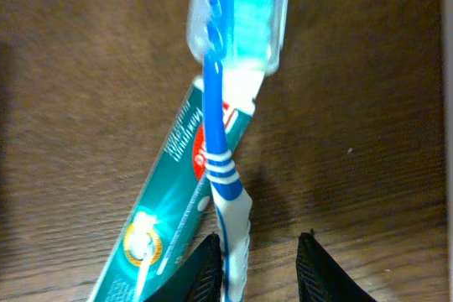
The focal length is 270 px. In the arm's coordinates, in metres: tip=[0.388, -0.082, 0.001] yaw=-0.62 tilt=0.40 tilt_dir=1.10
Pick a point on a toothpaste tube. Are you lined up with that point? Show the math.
Toothpaste tube: at (161, 226)
Going straight down, the gripper lands at: (260, 235)
Gap right in the picture ≈ -0.031 m
Gap up in the picture ≈ 0.009 m
Picture right, in the arm's axes = (cos(yaw), sin(yaw)) = (cos(-0.62), sin(-0.62)) = (0.814, -0.581)
Picture up, in the arm's axes = (-sin(yaw), cos(yaw)) = (0.581, 0.814)
Move = gap right * picture right + gap up * picture up = -0.031 * (0.814, -0.581) + 0.009 * (0.581, 0.814) = (-0.020, 0.025) m
Goal = tip + move = (0.388, -0.082) + (-0.020, 0.025) = (0.368, -0.057) m
Length of the move = sqrt((-0.020)^2 + 0.025^2) = 0.032 m
Lined up (within 0.02 m)? 0.032 >= 0.02, so no
